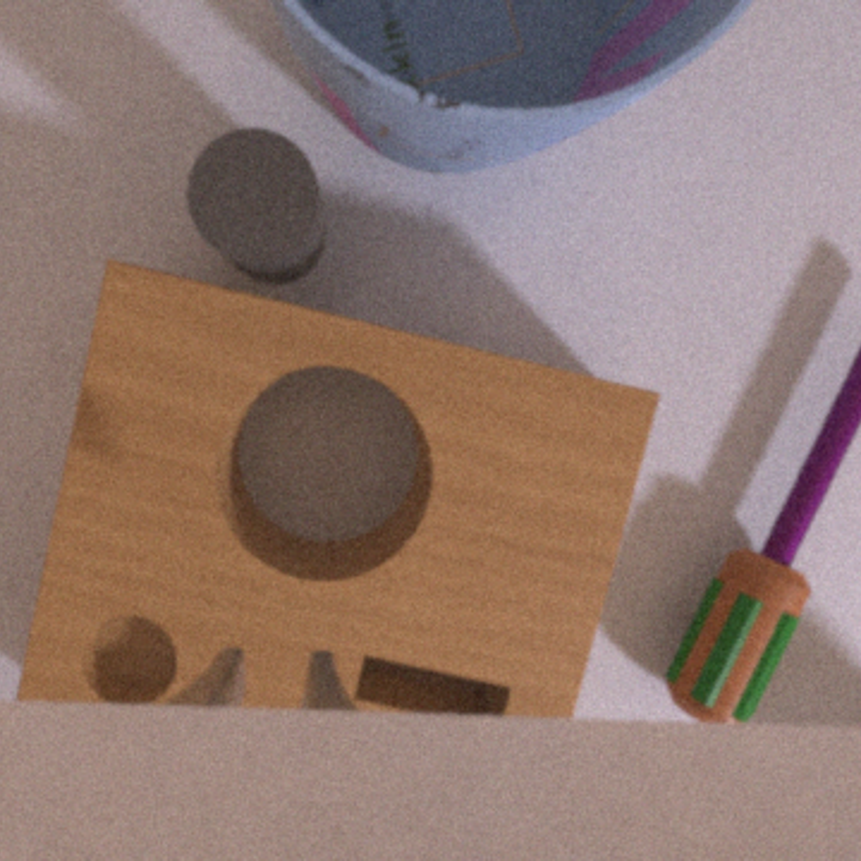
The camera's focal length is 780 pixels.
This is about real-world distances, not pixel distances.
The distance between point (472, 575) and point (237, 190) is 91 mm.
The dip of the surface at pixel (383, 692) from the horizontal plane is 90 deg.
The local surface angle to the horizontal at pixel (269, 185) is 0 deg.
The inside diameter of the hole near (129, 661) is 20 mm.
